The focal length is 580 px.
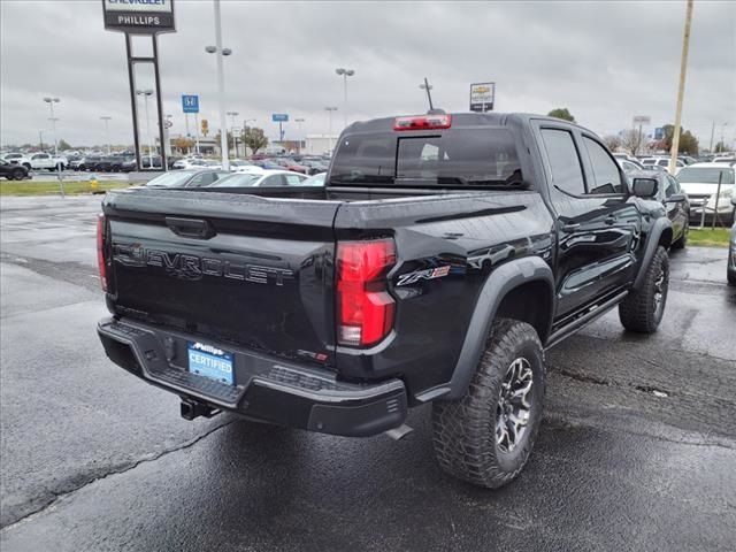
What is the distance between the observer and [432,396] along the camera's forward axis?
262 cm

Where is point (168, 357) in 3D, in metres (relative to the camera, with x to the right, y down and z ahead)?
(-1.03, 0.42, 2.97)

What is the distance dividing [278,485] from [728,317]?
5.73 meters

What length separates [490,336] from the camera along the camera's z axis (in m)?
3.04

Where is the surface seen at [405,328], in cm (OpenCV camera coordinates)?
(16, 22, 242)

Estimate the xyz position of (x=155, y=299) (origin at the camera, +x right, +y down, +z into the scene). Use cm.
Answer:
(-111, 12, 303)

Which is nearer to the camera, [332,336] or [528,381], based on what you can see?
[332,336]

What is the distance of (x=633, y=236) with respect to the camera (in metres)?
4.95

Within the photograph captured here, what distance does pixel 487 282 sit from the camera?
284cm

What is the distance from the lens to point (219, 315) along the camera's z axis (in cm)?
274

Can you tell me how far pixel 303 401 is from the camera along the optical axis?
238 centimetres

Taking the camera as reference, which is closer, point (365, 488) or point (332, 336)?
point (332, 336)

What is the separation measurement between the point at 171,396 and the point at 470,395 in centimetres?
259

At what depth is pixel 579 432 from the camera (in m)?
3.79

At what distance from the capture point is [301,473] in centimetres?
334

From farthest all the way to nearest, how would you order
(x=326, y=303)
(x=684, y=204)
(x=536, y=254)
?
(x=684, y=204), (x=536, y=254), (x=326, y=303)

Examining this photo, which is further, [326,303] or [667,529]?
[667,529]

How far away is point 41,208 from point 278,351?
22.2 meters

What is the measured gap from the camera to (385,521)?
2885 mm

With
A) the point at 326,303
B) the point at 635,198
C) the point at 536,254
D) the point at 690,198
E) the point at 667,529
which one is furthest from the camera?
the point at 690,198

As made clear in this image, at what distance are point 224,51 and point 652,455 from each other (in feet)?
106

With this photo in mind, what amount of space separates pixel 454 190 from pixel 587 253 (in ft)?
3.43

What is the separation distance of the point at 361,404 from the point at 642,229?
153 inches
